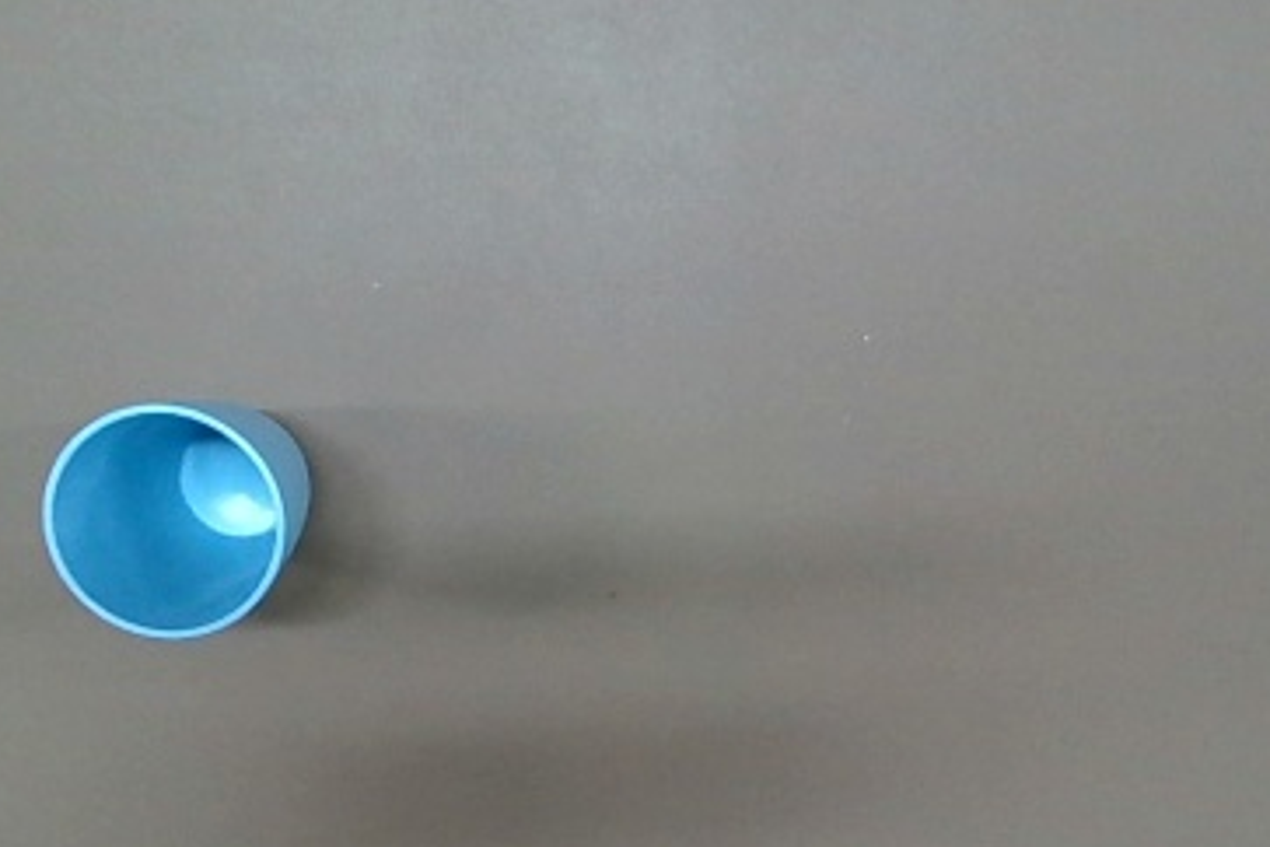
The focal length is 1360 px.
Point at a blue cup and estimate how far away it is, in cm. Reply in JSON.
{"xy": [176, 505], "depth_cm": 53.7}
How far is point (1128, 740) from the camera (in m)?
0.589
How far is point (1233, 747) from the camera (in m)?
0.592
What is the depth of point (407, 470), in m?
0.551
